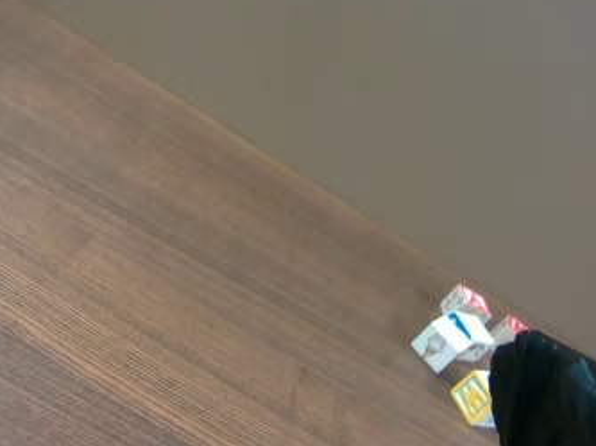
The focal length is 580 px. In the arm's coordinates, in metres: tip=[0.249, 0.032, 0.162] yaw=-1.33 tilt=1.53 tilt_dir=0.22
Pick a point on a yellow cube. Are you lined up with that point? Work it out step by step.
Yellow cube: pixel (471, 391)
Going straight down, the gripper lands: below the picture
Gap right in the picture ~ 0.310 m
Gap up in the picture ~ 0.236 m
Picture right, in the arm's axes = (cos(yaw), sin(yaw)) = (cos(-1.33), sin(-1.33)) = (0.238, -0.971)
Picture up, in the arm's axes = (-sin(yaw), cos(yaw)) = (0.971, 0.238)
Move = gap right * picture right + gap up * picture up = 0.310 * (0.238, -0.971) + 0.236 * (0.971, 0.238) = (0.303, -0.245) m
Target = tip + move = (0.249, 0.032) + (0.303, -0.245) = (0.552, -0.213) m
Length of the move = sqrt(0.303**2 + (-0.245)**2) = 0.390 m
Lined up (within 0.02 m)? 0.390 >= 0.02, so no
